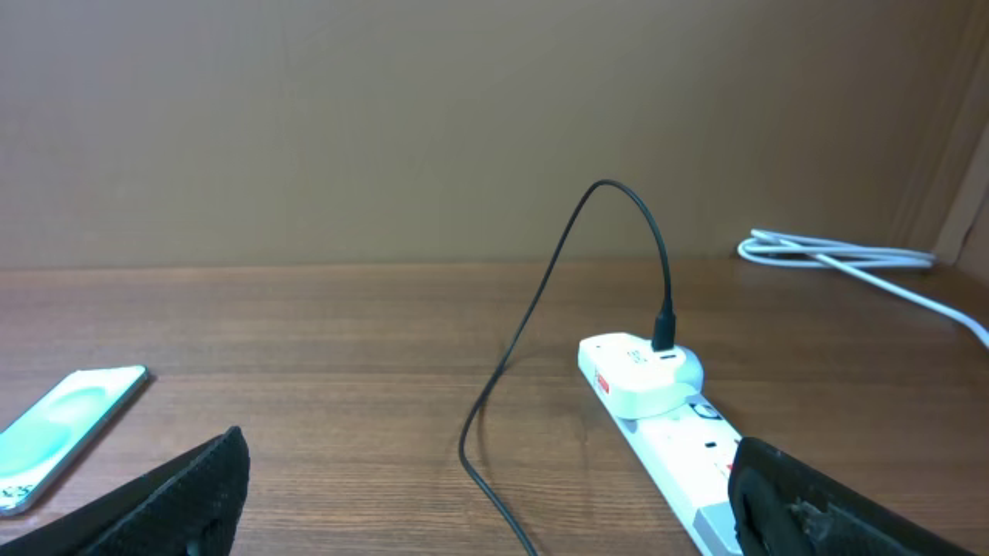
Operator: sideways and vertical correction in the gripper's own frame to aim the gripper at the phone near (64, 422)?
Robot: The sideways and vertical offset from the gripper's axis to the phone near (64, 422) is 319 millimeters to the left and 182 millimeters down.
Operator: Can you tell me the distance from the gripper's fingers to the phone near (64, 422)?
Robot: The fingertips are 427 millimeters from the phone near (64, 422).
